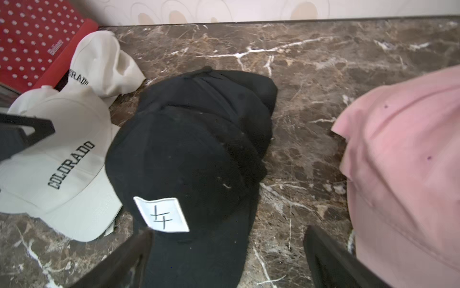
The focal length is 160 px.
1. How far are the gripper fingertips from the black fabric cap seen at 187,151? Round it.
Around 8 cm, I'd say.
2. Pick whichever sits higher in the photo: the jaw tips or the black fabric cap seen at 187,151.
The black fabric cap seen at 187,151 is higher in the photo.
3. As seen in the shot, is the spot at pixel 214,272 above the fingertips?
No.
